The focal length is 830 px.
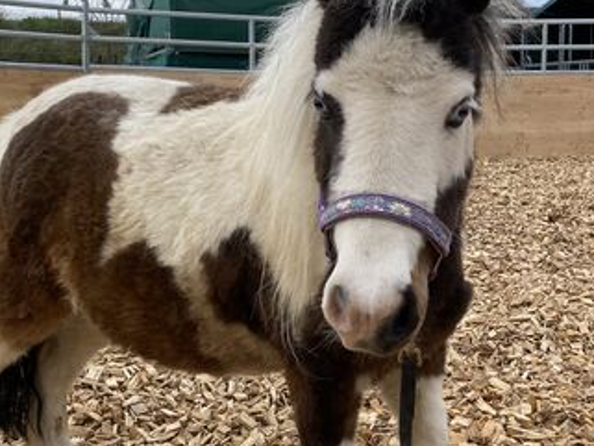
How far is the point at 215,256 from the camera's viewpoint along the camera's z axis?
2437 mm

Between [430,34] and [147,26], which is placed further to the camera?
[147,26]

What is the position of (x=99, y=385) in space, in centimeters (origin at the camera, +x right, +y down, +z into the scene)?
(-93, 77, 403)

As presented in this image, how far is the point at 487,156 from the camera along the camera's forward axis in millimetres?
10496

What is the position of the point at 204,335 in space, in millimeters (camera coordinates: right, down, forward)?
(-278, 342, 2546)

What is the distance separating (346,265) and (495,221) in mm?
5608

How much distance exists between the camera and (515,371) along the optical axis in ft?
13.1

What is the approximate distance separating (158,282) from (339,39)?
3.45 ft

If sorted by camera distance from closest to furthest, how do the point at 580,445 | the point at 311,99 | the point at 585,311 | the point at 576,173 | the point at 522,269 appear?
the point at 311,99, the point at 580,445, the point at 585,311, the point at 522,269, the point at 576,173

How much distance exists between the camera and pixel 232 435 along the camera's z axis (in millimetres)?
3514

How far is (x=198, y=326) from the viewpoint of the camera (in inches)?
100

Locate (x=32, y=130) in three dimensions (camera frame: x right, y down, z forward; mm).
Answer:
(-919, -322, 2998)

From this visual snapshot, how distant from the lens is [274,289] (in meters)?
2.28

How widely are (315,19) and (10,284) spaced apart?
1.51 meters

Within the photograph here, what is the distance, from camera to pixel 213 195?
8.20 ft

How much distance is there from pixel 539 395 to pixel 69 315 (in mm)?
2093

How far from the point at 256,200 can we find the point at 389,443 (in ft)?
4.76

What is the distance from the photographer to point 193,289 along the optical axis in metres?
2.51

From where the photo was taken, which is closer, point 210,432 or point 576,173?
point 210,432

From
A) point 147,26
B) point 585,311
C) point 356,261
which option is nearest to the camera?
point 356,261

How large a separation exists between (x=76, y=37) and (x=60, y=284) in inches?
330

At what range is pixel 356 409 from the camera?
2.27 metres

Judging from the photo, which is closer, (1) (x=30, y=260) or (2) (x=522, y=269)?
(1) (x=30, y=260)
